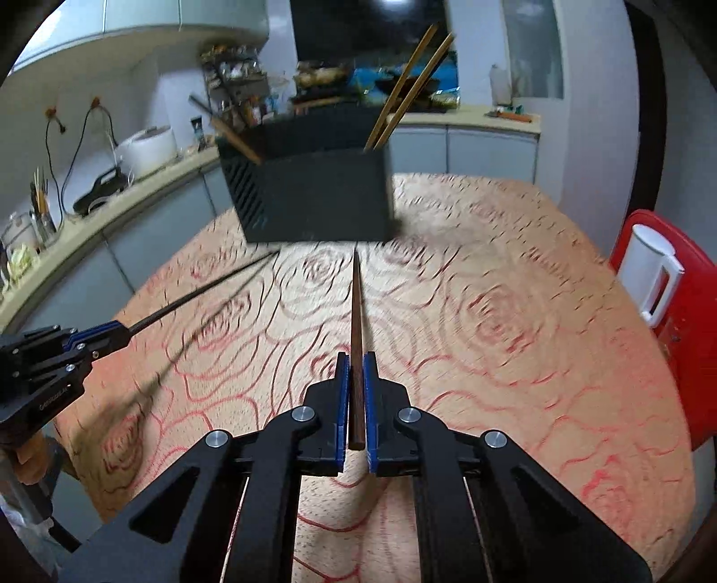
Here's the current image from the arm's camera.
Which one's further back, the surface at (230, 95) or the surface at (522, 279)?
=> the surface at (230, 95)
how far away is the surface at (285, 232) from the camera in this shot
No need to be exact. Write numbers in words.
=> three hundred fifty millimetres
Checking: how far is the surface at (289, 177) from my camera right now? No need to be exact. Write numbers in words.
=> two hundred ninety-four millimetres
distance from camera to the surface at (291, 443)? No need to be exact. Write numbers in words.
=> sixty-seven millimetres
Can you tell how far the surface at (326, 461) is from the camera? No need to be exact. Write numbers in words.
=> sixty-five millimetres
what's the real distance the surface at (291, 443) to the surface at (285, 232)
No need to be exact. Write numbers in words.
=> three hundred eighteen millimetres
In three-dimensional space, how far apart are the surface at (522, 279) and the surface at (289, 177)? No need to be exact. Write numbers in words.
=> two hundred eighty-one millimetres
